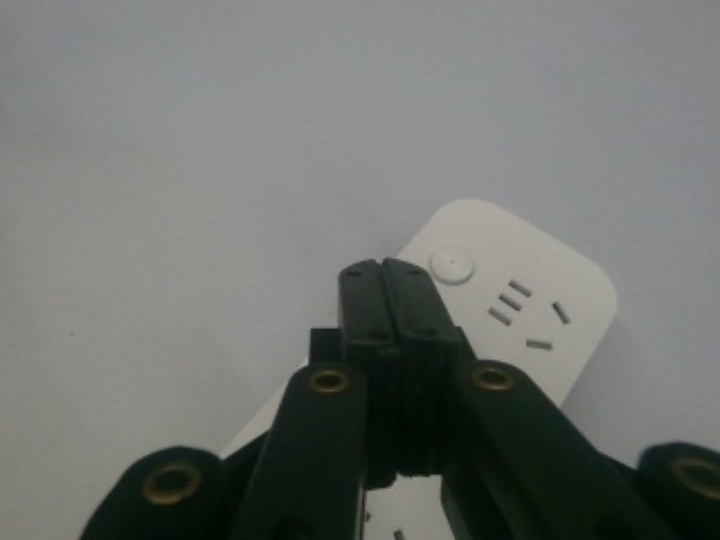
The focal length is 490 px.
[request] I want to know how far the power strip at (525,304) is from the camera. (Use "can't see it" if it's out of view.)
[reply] 16.0 cm
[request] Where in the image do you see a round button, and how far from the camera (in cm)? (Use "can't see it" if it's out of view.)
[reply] (455,266), 16.5 cm
